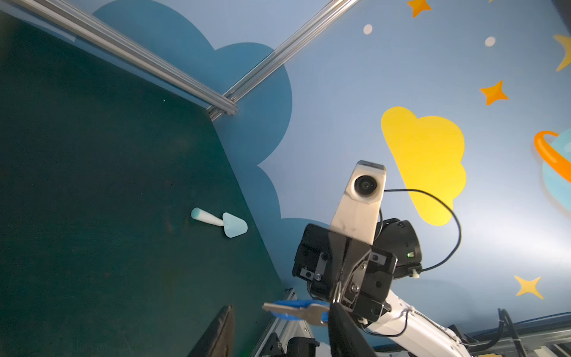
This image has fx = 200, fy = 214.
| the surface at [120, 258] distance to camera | 0.323 m |
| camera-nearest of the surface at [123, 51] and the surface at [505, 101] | the surface at [123, 51] |
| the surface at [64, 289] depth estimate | 0.255 m |
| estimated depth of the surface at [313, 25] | 0.620 m |
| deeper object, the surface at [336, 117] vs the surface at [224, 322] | the surface at [336, 117] |
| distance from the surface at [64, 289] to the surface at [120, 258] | 0.072 m |
